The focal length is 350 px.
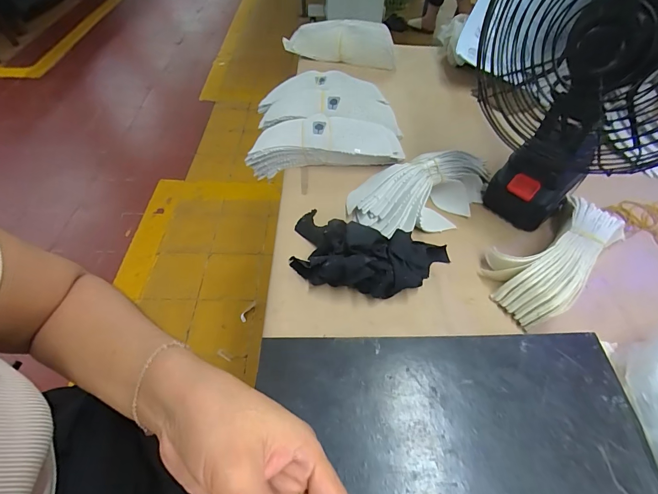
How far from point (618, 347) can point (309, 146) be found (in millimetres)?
399

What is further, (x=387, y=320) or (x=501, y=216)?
(x=501, y=216)

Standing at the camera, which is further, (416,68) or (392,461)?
(416,68)

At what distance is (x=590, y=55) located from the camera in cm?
31.5

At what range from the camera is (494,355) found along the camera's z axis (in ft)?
1.005

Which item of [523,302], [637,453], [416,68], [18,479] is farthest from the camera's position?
[416,68]

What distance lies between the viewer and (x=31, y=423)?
226mm

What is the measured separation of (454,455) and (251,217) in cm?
122.8

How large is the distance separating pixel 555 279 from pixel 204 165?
5.102ft

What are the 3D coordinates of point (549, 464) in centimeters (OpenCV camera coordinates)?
(16.4, 16.1, 25.9)

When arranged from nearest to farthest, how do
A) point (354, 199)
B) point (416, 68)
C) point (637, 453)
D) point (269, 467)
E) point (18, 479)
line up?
point (269, 467), point (18, 479), point (637, 453), point (354, 199), point (416, 68)

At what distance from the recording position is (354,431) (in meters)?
0.269

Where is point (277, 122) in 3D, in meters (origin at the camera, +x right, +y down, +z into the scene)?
(-0.074, -0.179, 0.503)

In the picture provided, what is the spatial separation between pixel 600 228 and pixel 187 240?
1.281 metres

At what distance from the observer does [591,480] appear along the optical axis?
25.2 centimetres

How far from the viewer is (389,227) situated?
40.5 centimetres

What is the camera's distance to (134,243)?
4.483 feet

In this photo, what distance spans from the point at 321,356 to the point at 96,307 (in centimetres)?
18.7

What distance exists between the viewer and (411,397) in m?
0.283

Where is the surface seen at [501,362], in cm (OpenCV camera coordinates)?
(15.0, 10.0, 30.2)

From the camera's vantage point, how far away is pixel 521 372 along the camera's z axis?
297 mm

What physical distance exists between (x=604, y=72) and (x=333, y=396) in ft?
1.111
